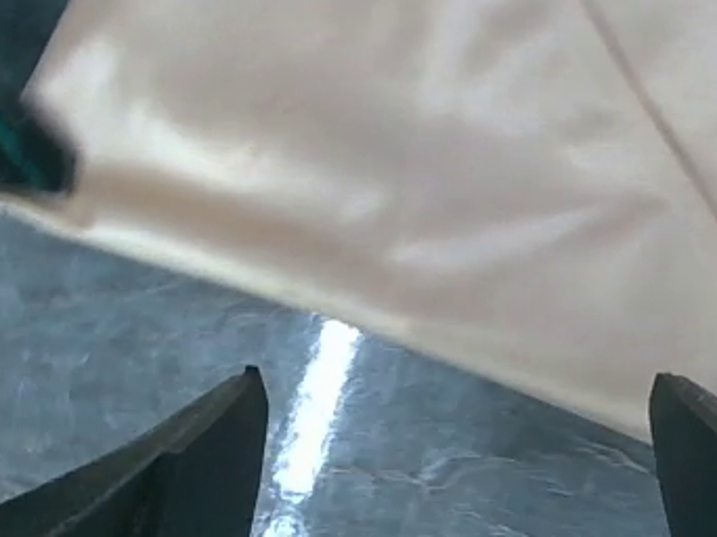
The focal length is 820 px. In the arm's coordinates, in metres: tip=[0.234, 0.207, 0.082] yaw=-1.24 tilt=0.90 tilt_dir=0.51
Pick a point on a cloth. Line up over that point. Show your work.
Cloth: at (581, 87)
Spot straight below the gripper: (517, 364)
Gap right in the image: about 0.018 m
Gap up in the image: about 0.072 m
Image right, in the arm's axes = (cos(yaw), sin(yaw)) = (cos(-1.24), sin(-1.24)) = (0.325, -0.946)
Image up, in the arm's axes = (-sin(yaw), cos(yaw)) = (0.946, 0.325)
Move = gap right * image right + gap up * image up = 0.018 * (0.325, -0.946) + 0.072 * (0.946, 0.325) = (0.074, 0.006) m
Goal = tip + move = (0.234, 0.207) + (0.074, 0.006) = (0.308, 0.213) m
Length of the move = sqrt(0.074^2 + 0.006^2) = 0.074 m
Lined up to begin with (within 0.02 m)? 0.074 >= 0.02, so no
